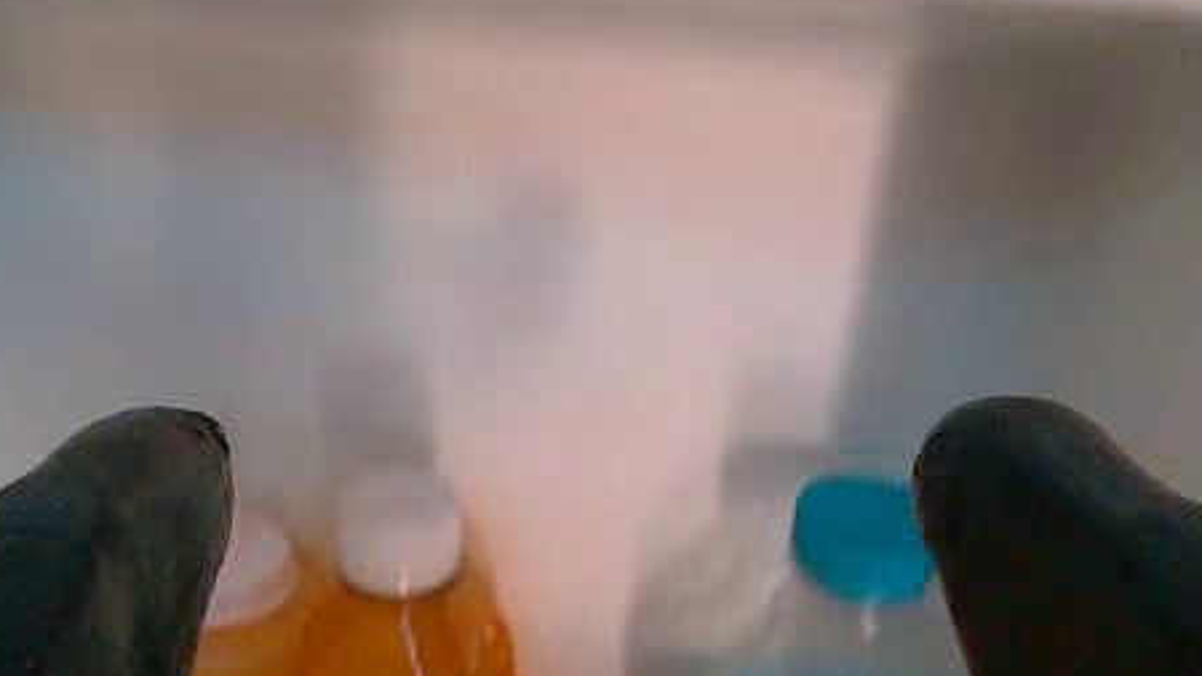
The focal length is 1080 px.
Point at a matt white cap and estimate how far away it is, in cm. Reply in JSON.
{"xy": [399, 517], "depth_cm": 24.9}
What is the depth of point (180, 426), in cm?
9.4
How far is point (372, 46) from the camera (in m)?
0.231
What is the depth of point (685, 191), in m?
0.229
